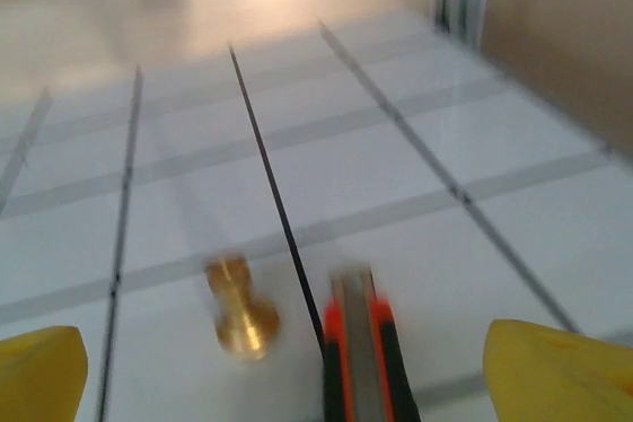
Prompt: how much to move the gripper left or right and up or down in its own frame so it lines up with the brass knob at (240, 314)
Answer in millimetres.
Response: left: 16 and down: 66

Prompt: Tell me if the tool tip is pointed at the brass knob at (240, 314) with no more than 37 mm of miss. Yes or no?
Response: no

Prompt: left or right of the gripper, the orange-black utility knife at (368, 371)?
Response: right

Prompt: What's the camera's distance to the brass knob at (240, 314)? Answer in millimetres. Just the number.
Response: 195

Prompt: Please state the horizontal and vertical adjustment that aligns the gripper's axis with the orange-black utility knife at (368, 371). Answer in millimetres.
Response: right: 34 and down: 65

